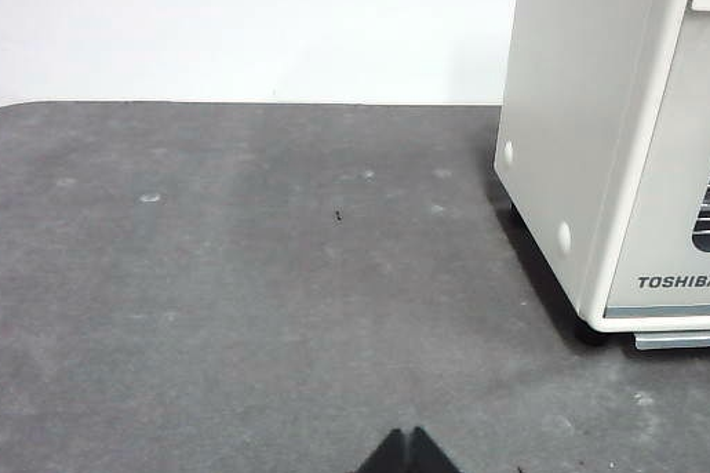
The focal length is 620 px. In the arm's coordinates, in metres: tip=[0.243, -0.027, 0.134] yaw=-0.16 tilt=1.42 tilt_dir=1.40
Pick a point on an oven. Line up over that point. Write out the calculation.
Oven: at (619, 170)
Where the gripper would land: below the picture
Gap right in the picture: about 0.092 m
Gap up in the picture: about 0.176 m
Picture right, in the arm's axes = (cos(yaw), sin(yaw)) = (cos(-0.16), sin(-0.16)) = (0.987, -0.159)
Picture up, in the arm's axes = (-sin(yaw), cos(yaw)) = (0.159, 0.987)
Move = gap right * picture right + gap up * picture up = 0.092 * (0.987, -0.159) + 0.176 * (0.159, 0.987) = (0.119, 0.159) m
Goal = tip + move = (0.243, -0.027) + (0.119, 0.159) = (0.362, 0.132) m
Length of the move = sqrt(0.119^2 + 0.159^2) = 0.199 m
Lined up before the move (within 0.02 m)? 0.199 >= 0.02, so no
